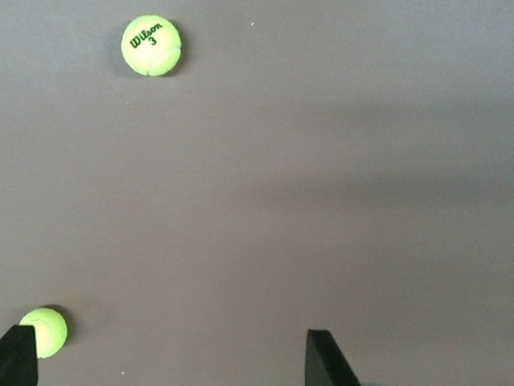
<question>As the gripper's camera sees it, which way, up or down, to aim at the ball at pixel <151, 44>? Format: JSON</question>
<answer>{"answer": "up"}</answer>
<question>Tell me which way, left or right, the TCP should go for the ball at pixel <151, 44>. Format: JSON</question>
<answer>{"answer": "left"}</answer>
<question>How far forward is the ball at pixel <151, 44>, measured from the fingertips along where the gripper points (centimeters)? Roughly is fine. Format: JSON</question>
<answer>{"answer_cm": 37}</answer>
